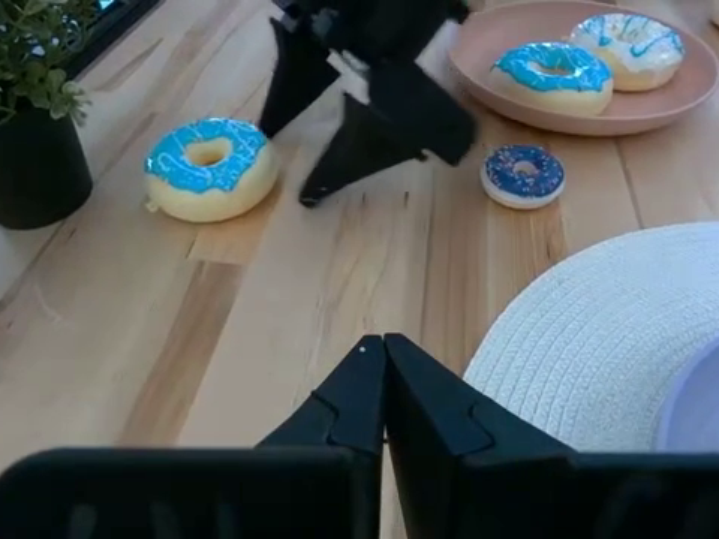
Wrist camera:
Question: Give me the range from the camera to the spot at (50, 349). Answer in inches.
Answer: Approx. 9 inches.

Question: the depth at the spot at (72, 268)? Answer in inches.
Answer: Approx. 11 inches.

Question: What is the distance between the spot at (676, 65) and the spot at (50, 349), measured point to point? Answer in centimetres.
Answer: Approx. 44 centimetres.

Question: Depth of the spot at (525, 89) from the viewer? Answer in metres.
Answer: Approx. 0.33 metres.

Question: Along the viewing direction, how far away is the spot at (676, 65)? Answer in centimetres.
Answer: Approx. 36 centimetres.

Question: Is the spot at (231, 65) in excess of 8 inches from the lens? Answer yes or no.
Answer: Yes.

